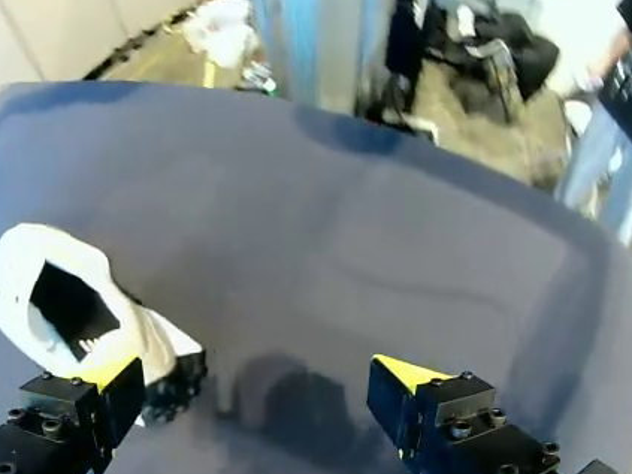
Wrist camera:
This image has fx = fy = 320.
Pixel (199, 431) sits 21.8 centimeters from the camera.
The depth gap between pixel (375, 434) and the farther pixel (440, 96) is 148.7 centimeters.
Measured in 3D, the distance from pixel (493, 361) to pixel (236, 69) is 201.3 centimeters.
The 3D distance between pixel (199, 431) and pixel (48, 189) comes to 39.6 centimeters.
Of pixel (493, 361) and pixel (236, 69), the shallower in depth is pixel (493, 361).
The Euclidean distance from pixel (148, 169) to pixel (440, 96) measures 185.7 centimeters.
The camera is separated from pixel (48, 189) by 33.5 centimeters.
